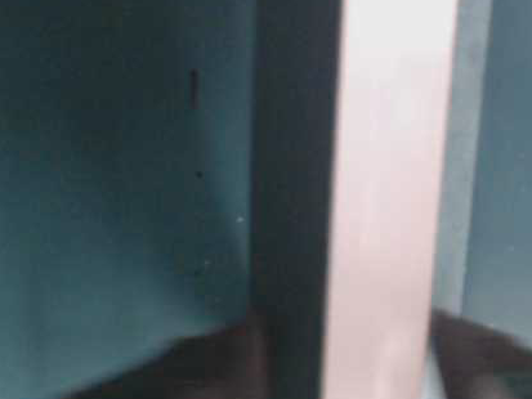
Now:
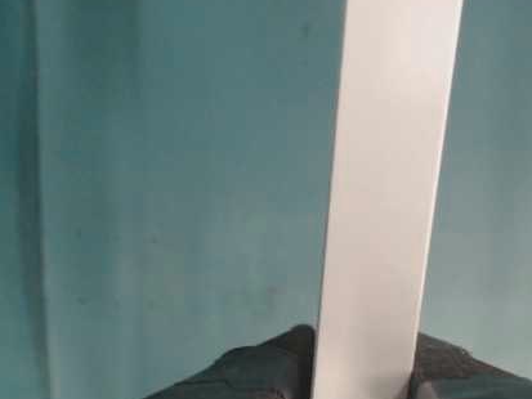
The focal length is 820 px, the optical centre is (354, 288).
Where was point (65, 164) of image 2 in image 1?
out of view
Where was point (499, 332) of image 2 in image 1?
out of view
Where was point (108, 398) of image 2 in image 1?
out of view
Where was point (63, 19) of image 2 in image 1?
out of view
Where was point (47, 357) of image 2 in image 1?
out of view
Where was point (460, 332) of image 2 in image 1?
out of view
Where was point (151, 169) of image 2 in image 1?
out of view
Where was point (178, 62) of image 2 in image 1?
out of view
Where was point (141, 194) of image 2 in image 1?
out of view
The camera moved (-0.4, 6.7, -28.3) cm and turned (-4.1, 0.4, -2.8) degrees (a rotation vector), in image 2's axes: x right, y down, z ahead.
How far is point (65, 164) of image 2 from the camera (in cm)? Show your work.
In image 1: out of view, so can't triangulate
Depth: about 44.6 cm
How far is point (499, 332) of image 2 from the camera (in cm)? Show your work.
In image 1: out of view, so can't triangulate
Depth: about 48.3 cm
